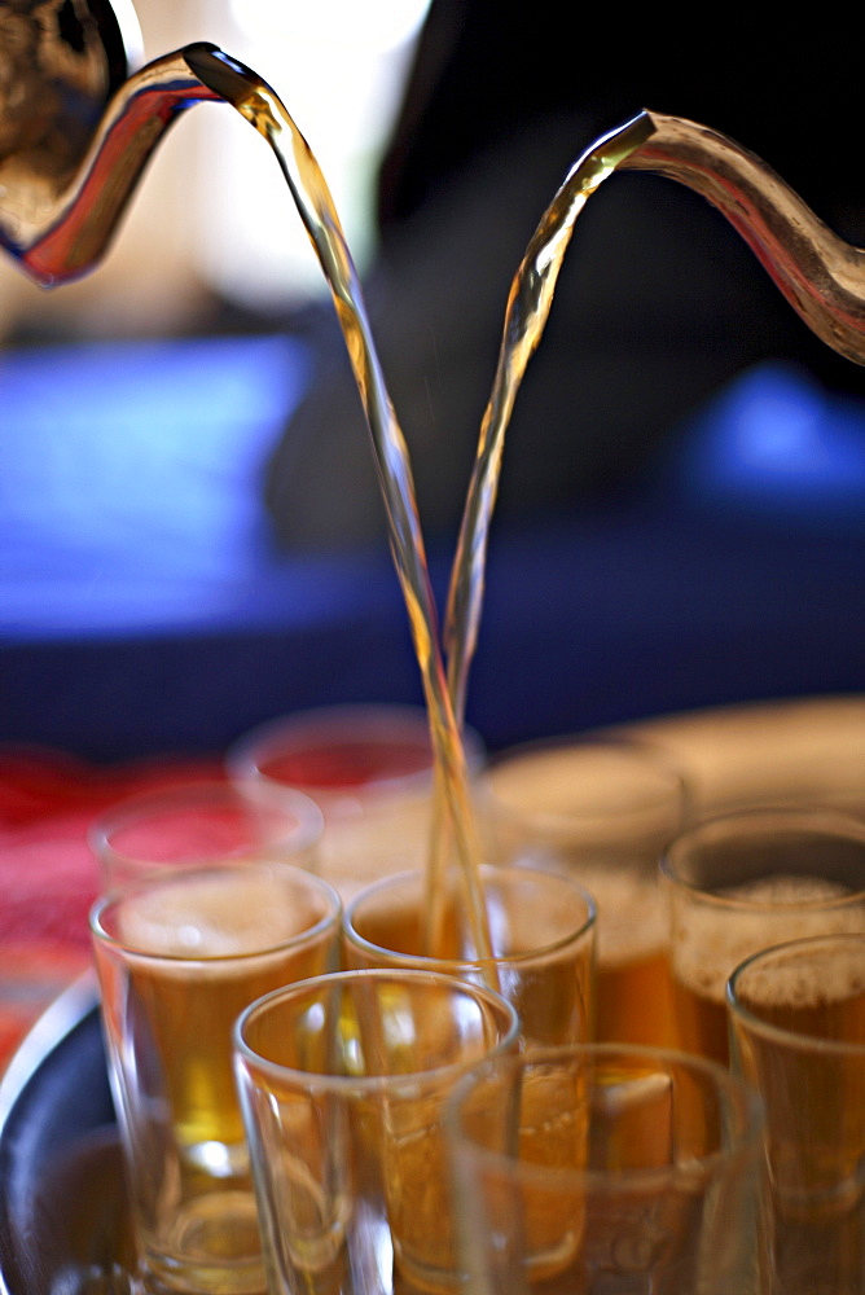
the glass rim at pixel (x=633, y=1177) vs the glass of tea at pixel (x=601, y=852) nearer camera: The glass rim
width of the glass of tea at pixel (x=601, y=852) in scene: 5.0 cm
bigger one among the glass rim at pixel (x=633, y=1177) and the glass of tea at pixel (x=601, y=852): The glass of tea
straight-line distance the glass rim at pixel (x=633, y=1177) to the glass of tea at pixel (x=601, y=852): 20.4 cm
